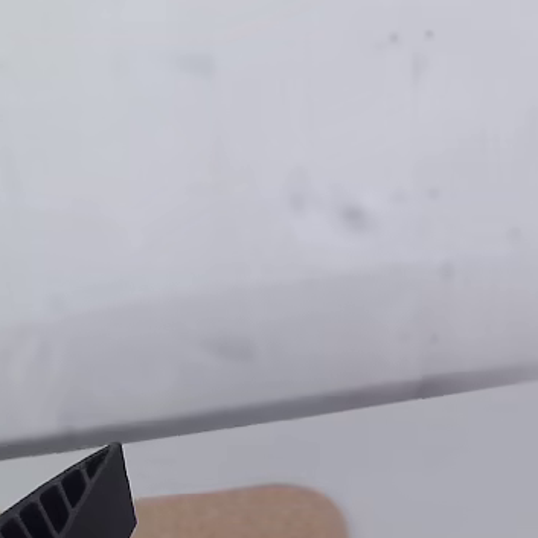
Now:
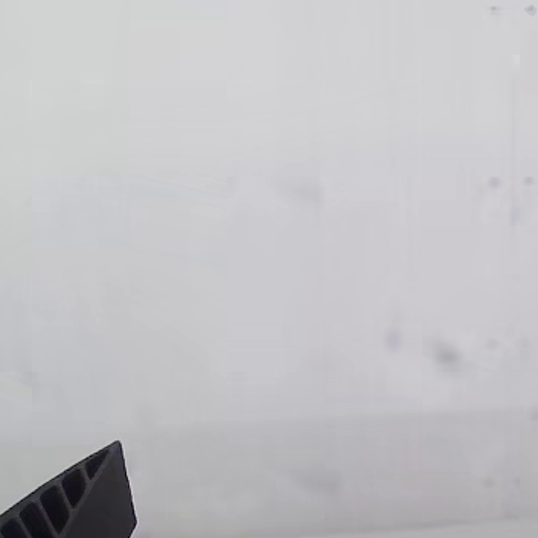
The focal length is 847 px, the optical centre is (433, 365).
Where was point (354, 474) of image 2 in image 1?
[267, 340]
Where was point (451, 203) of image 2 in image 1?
[352, 63]
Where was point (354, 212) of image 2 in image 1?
[251, 80]
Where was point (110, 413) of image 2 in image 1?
[21, 306]
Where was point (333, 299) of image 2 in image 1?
[234, 168]
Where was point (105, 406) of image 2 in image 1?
[16, 299]
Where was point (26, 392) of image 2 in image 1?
out of view
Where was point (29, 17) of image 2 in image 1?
out of view
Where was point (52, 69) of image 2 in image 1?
out of view
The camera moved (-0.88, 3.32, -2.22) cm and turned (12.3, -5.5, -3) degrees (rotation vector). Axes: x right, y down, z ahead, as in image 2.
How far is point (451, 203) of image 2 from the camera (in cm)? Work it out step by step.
Same point in image 1: (352, 63)
Lens distortion: too large to triangulate
Depth by eye ≈ 69.3 cm
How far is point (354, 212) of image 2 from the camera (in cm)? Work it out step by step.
Same point in image 1: (251, 80)
Lens distortion: too large to triangulate
Depth by eye ≈ 68.9 cm
